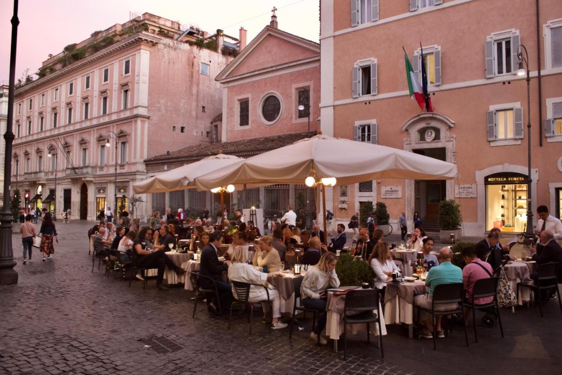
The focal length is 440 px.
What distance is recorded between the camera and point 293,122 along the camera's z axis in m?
27.8

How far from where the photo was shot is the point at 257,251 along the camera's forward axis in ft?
25.2

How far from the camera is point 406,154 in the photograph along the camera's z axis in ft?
25.6

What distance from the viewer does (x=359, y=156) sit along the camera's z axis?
7402 mm

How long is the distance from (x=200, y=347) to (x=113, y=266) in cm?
618

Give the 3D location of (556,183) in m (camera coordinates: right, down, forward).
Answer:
(10.62, -0.14, 16.89)

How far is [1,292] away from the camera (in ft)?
29.3

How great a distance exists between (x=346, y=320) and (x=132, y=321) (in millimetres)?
3482

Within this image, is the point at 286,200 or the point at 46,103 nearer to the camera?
the point at 286,200

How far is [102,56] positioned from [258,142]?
20270mm

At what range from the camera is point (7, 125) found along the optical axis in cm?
970

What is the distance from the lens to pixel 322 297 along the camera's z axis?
5.78 metres

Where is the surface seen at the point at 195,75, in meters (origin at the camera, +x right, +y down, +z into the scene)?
(-7.61, -9.98, 39.00)

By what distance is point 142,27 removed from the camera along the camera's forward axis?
38.0 m

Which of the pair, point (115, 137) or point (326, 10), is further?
point (115, 137)

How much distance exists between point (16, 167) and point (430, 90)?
51.6 m

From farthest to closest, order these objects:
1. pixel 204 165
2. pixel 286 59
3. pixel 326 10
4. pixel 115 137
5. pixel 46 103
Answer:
pixel 46 103
pixel 115 137
pixel 286 59
pixel 326 10
pixel 204 165

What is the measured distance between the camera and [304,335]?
619 cm

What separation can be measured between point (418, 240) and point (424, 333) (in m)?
4.35

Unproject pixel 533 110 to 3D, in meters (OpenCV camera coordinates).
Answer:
(10.02, -3.07, 17.39)

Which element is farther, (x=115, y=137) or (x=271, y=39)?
(x=115, y=137)

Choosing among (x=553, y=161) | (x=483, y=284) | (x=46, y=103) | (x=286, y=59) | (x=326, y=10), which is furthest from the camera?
(x=46, y=103)

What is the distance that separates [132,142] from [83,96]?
10180mm
